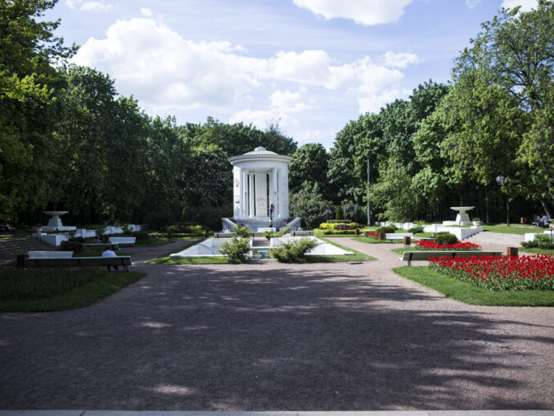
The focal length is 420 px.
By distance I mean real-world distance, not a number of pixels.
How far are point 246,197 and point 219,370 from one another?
36.9 m

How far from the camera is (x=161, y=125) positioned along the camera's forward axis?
159 feet

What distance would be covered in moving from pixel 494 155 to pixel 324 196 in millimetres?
21816

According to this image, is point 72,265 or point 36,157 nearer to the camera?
point 72,265

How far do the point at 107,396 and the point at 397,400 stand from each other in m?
3.02

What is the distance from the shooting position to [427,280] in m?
11.6

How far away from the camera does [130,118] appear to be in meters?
36.2

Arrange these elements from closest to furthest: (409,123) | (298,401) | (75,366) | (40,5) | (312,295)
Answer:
(298,401), (75,366), (312,295), (40,5), (409,123)

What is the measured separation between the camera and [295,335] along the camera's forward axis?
6762 mm

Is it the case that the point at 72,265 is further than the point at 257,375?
Yes

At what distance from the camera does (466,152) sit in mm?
32676

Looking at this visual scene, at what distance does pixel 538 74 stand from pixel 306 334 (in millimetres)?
29999

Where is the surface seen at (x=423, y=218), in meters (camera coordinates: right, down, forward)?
(16.83, 1.17, 49.29)

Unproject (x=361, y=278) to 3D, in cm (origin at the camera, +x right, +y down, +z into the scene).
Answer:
(254, 211, 1282)

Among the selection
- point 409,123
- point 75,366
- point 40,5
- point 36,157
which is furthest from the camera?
point 409,123

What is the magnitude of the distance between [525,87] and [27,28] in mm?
30853

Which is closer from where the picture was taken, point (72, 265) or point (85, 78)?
point (72, 265)

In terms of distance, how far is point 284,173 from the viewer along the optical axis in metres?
42.2

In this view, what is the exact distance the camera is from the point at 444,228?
98.9 ft

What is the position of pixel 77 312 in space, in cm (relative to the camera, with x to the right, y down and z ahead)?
(-407, 212, 856)

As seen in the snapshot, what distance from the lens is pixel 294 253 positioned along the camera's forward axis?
16.8 metres

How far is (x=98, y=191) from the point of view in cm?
3455

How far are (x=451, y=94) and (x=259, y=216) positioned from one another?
20.6 m
